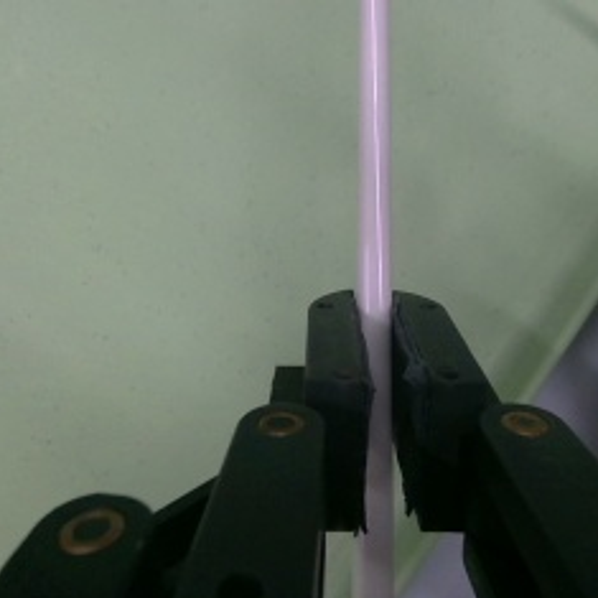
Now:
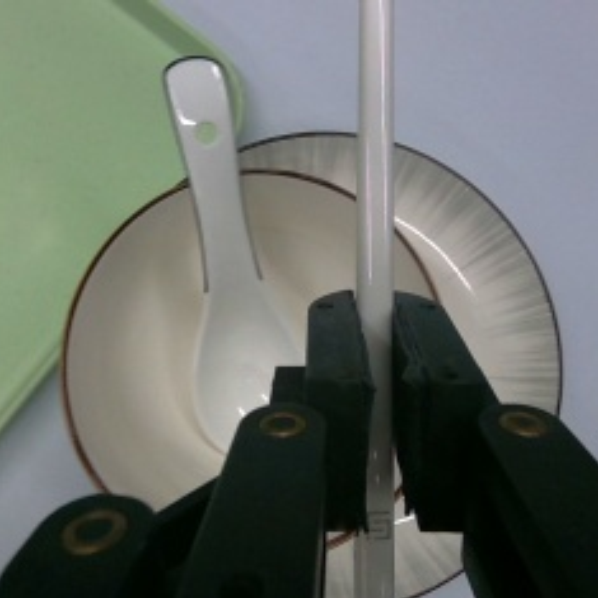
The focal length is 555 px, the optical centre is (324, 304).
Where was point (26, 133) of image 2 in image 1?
[412, 46]
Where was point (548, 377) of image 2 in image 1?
out of view
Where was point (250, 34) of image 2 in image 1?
out of view
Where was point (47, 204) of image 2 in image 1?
[454, 158]
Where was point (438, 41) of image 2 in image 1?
out of view
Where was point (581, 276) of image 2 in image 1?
out of view
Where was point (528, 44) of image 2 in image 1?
out of view
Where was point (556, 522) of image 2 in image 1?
on the gripper
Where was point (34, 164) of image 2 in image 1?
[428, 94]
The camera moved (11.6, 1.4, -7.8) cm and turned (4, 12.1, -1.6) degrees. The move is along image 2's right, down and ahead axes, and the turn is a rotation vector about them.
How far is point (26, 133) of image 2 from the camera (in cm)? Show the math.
In image 1: (412, 46)
Lens distortion: small
Without the rotation = (412, 46) rotated by (-4, -12.1, 1.6) degrees = (300, 95)
Parallax in x = 300 - 26 = 274 px
Pixels from centre = 300 - 324 = -24 px
Depth = (focal length * move right - pixels from centre * move ahead) / parallax = (555 * 11.6 - (-24) * (-7.8)) / 274 = (6438 - 187.2) / 274 = 6250.8 / 274 = 22.8 cm
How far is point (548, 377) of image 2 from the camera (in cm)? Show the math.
In image 1: out of view, so can't triangulate
Depth by eye ~ 22.9 cm
